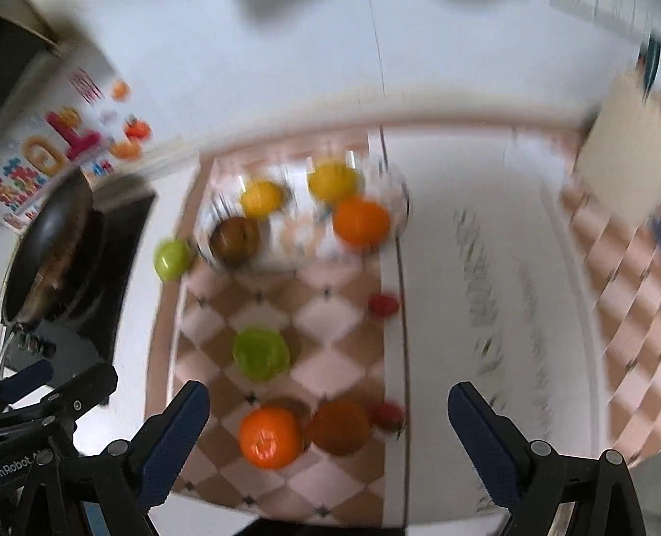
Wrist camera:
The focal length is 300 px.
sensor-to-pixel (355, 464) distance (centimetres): 25.2
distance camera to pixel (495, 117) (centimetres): 42.5
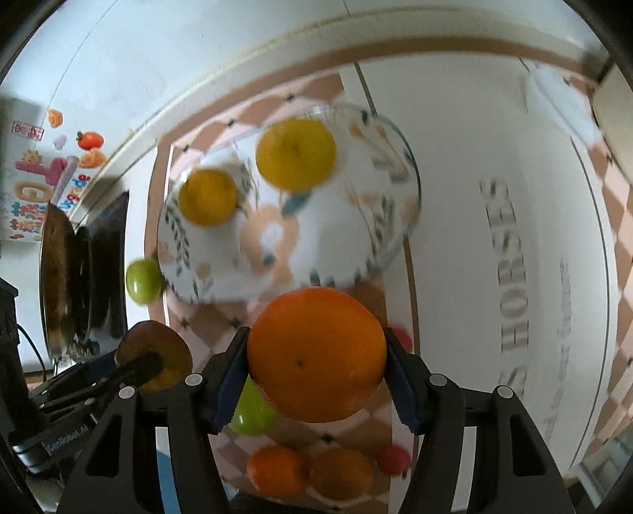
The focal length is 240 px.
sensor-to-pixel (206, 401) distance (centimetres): 6.2
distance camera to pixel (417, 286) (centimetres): 17.9
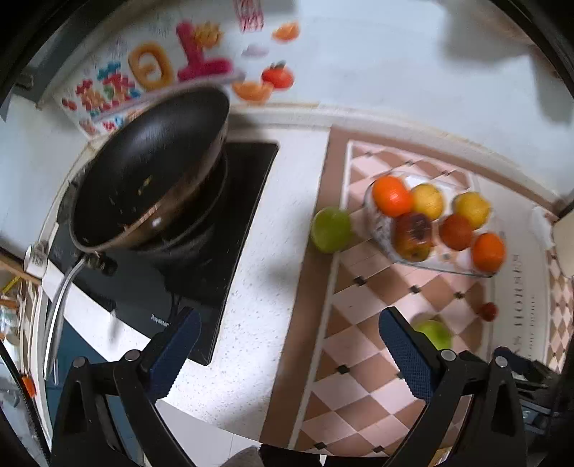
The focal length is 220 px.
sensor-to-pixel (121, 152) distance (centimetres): 31.2
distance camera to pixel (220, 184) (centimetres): 30.2
